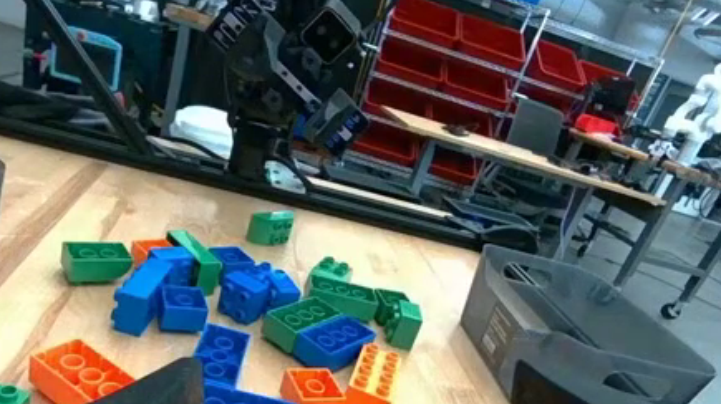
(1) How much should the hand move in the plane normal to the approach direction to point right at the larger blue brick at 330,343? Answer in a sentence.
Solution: The in-plane displacement from the gripper axis to the larger blue brick at 330,343 amounts to 0.5cm to the right and 12.9cm down.
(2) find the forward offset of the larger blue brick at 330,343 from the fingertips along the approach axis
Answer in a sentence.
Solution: The approach-axis offset between the TCP and the larger blue brick at 330,343 is 26.6cm.
